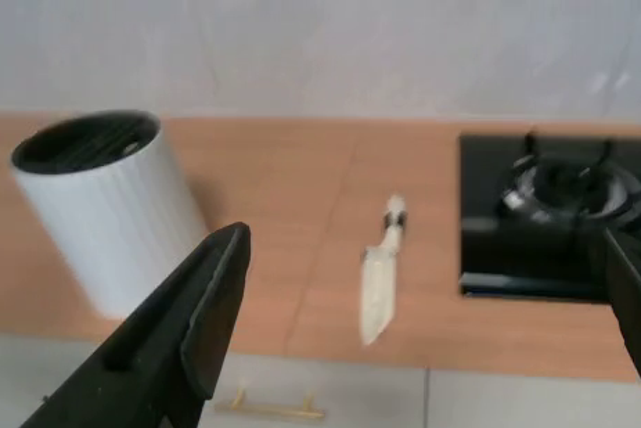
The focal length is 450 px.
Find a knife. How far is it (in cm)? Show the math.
Position in the image: (381, 270)
Edges: (362, 267), (396, 271)
Apparent span = sqrt((396 - 362)^2 + (271 - 267)^2) = 34 px
Physical span: about 4.4 cm
Depth = focal length * physical span / apparent span = 450 * 4.4 / 34 = 58.2 cm
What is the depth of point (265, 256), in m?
0.61
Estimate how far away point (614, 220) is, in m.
0.61
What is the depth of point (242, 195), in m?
0.72
